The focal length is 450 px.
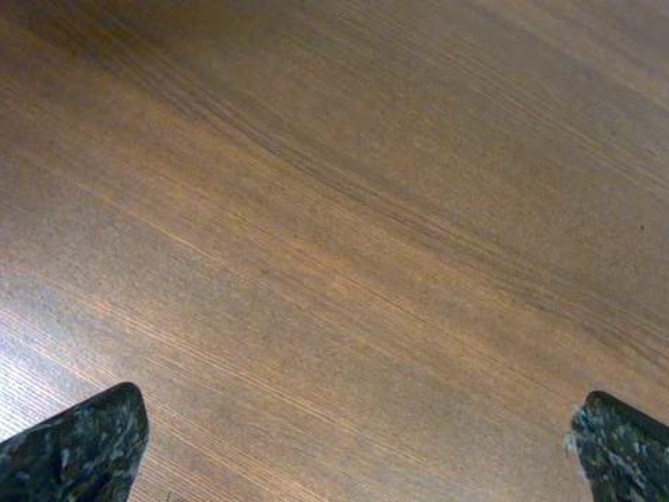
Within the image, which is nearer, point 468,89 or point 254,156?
point 254,156

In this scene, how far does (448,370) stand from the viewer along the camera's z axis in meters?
0.38

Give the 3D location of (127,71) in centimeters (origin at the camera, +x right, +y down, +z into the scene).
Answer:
(-18.7, -16.3, 42.5)

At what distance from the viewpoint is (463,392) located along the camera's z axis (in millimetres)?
378

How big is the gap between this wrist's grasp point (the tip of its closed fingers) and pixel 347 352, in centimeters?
29.0

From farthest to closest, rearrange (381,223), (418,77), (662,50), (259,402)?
(662,50)
(418,77)
(381,223)
(259,402)

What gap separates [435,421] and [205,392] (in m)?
0.19

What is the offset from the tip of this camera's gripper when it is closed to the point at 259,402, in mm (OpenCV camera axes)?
(-66, 87, 271)

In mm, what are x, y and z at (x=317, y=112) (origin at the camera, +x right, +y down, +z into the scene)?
(-15, -131, 430)

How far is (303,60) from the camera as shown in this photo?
1.448 feet

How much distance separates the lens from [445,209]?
0.42m

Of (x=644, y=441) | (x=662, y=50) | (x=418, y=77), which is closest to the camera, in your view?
(x=644, y=441)

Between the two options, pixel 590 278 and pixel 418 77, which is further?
pixel 418 77

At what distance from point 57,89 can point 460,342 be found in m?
0.42

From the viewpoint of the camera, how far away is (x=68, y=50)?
16.73 inches

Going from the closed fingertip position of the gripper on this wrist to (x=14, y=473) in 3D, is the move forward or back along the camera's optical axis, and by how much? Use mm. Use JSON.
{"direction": "back", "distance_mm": 31}

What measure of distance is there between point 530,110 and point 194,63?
1.092 feet

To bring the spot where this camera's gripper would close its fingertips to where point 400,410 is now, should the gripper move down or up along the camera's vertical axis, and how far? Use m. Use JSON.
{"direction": "down", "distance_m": 0.099}

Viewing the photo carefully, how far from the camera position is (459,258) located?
406mm

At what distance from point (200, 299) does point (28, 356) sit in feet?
0.43

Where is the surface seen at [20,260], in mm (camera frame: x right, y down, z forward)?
(-249, 7, 379)

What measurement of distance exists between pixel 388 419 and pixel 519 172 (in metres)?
0.26

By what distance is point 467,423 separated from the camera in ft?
1.22

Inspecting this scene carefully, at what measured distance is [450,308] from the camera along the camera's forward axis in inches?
15.53

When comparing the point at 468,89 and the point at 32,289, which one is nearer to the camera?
the point at 32,289

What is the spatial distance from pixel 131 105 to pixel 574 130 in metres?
0.43

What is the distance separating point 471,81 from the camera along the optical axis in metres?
0.45
